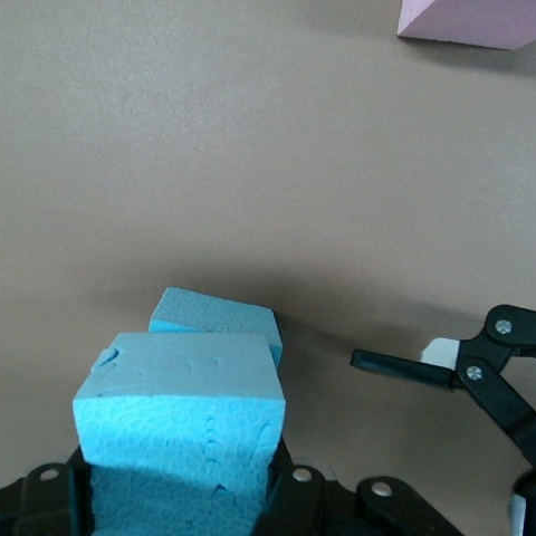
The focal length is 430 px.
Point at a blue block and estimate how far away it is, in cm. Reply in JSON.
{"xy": [180, 412], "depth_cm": 12.2}
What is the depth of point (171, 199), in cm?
23.0
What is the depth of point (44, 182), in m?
0.23
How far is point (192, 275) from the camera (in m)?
0.24
